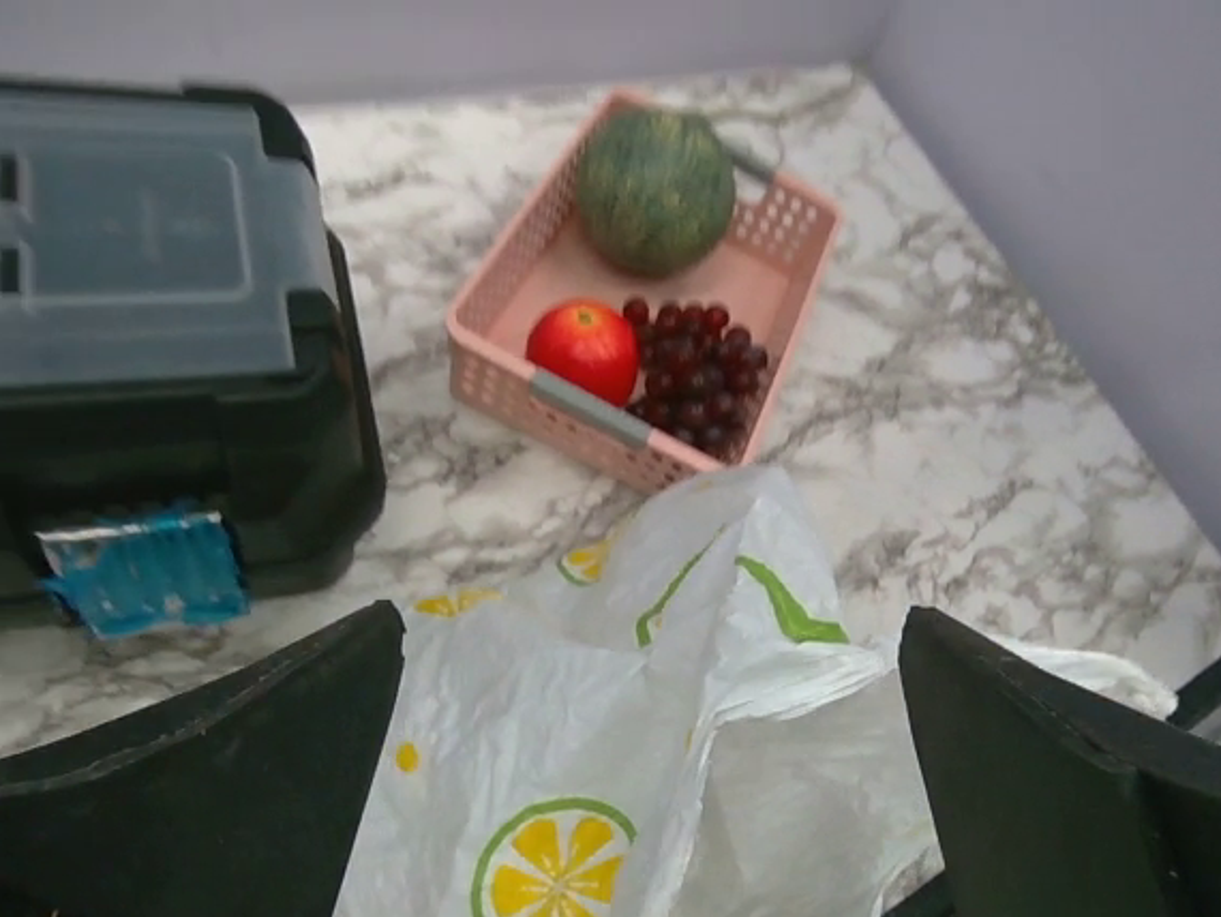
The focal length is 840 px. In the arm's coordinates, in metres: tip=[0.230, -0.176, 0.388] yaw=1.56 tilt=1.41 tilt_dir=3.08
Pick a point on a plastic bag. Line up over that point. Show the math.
Plastic bag: pixel (615, 879)
Going straight down, the gripper lands at: (508, 817)
Gap right in the picture ≈ 0.033 m
Gap up in the picture ≈ -0.022 m
Picture right, in the arm's axes = (cos(yaw), sin(yaw)) = (cos(1.56), sin(1.56)) = (0.011, 1.000)
Picture up, in the arm's axes = (-sin(yaw), cos(yaw)) = (-1.000, 0.011)
Move = gap right · picture right + gap up · picture up = 0.033 · (0.011, 1.000) + (-0.022) · (-1.000, 0.011) = (0.022, 0.033) m
New position = tip + move = (0.230, -0.176) + (0.022, 0.033) = (0.252, -0.143) m
Distance to move = √(0.022² + 0.033²) = 0.040 m
Lined up before the move (within 0.02 m)? 0.040 ≥ 0.02, so no
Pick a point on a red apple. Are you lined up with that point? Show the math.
Red apple: pixel (581, 341)
Going straight down, the gripper lands at: (508, 817)
Gap right in the picture ≈ 0.029 m
Gap up in the picture ≈ 0.314 m
Picture right, in the arm's axes = (cos(yaw), sin(yaw)) = (cos(1.56), sin(1.56)) = (0.011, 1.000)
Picture up, in the arm's axes = (-sin(yaw), cos(yaw)) = (-1.000, 0.011)
Move = gap right · picture right + gap up · picture up = 0.029 · (0.011, 1.000) + 0.314 · (-1.000, 0.011) = (-0.314, 0.032) m
New position = tip + move = (0.230, -0.176) + (-0.314, 0.032) = (-0.084, -0.144) m
Distance to move = √((-0.314)² + 0.032²) = 0.316 m
Lined up (within 0.02 m)? 0.316 ≥ 0.02, so no
